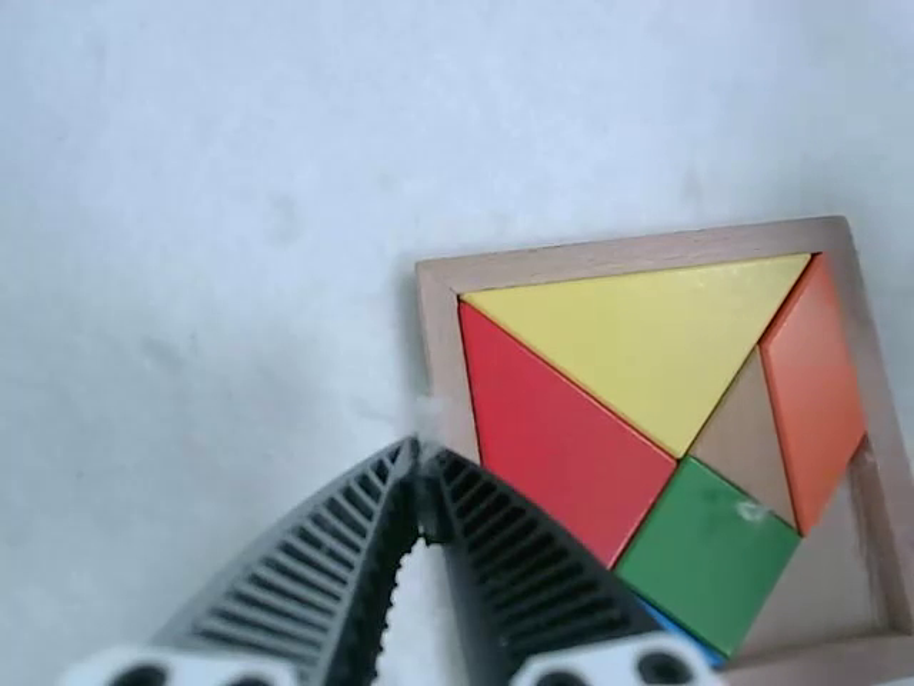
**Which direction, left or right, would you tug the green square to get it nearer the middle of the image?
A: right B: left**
B

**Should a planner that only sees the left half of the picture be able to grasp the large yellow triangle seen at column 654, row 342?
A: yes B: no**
B

